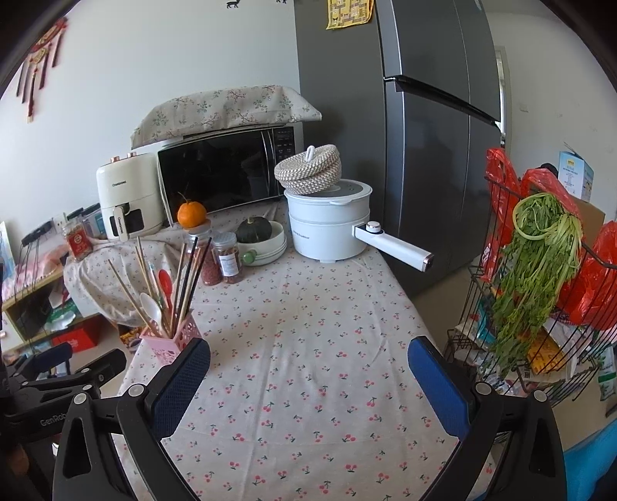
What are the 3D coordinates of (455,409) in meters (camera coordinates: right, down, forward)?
(0.051, 0.048, 0.061)

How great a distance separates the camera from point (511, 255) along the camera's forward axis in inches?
10.05

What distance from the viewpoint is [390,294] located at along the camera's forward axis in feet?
1.674

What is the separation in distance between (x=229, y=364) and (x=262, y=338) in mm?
81

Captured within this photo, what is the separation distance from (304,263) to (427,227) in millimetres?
454

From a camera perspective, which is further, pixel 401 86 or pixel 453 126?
pixel 453 126

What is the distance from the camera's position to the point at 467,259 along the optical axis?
41.48 inches

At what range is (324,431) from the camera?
0.879 ft

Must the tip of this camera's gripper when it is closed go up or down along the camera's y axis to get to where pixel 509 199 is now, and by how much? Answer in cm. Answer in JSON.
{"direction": "up", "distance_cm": 15.0}

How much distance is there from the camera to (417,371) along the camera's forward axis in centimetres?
9.5

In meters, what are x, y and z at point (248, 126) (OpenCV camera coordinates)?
(-0.191, -0.447, 0.621)

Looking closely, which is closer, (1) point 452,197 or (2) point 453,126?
(2) point 453,126

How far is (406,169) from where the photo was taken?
1.912ft

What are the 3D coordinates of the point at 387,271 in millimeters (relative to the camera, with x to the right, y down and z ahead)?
(197, -1, 587)

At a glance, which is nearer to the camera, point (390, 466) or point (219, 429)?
point (390, 466)

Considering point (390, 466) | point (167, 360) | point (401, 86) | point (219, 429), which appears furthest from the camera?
point (401, 86)

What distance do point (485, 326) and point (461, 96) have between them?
0.785 metres

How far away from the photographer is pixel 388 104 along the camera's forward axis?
0.519 meters

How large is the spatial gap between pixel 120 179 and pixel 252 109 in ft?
1.560

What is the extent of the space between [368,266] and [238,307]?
1.120ft

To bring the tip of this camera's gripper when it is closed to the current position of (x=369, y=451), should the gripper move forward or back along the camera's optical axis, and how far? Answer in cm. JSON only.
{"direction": "forward", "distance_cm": 10.3}

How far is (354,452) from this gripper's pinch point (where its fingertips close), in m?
0.228

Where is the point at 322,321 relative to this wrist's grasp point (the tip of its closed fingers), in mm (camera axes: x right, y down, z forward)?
(24, 63, 329)

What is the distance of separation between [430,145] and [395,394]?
0.674 metres

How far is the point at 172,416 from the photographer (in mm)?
67

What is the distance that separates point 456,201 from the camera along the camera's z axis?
77.1 centimetres

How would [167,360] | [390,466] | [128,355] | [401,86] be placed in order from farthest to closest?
[128,355], [401,86], [167,360], [390,466]
